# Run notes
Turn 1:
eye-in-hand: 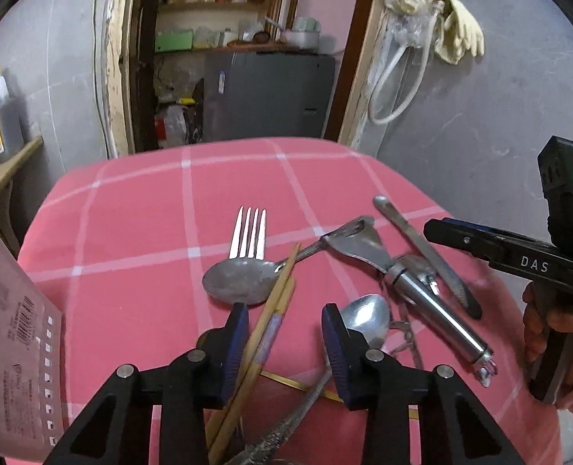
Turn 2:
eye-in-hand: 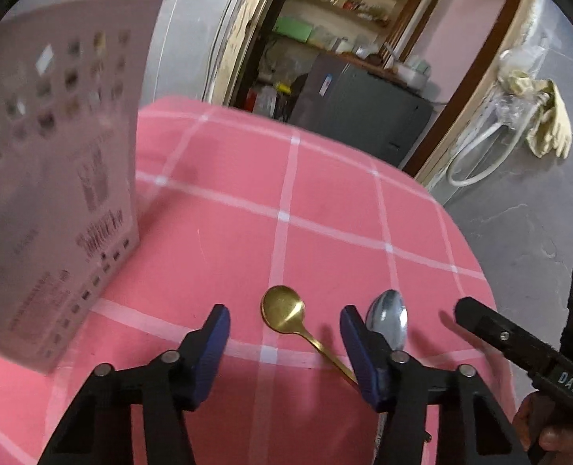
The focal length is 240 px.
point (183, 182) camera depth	0.174 metres
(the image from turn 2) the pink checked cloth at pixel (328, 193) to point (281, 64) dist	1.766 metres
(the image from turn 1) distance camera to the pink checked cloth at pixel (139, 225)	0.172 metres
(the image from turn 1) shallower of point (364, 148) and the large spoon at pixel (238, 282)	The large spoon at pixel (238, 282)
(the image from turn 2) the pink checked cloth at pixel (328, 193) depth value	0.220 metres
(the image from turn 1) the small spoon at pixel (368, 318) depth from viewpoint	0.134 metres
